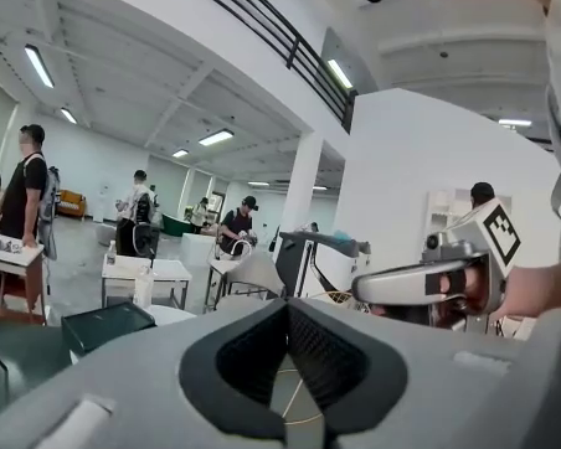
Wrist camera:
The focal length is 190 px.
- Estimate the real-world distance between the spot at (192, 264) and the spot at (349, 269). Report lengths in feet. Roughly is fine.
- roughly 11 feet
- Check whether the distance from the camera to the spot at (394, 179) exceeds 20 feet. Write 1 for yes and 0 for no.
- 0
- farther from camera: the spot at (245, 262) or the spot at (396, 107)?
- the spot at (396, 107)
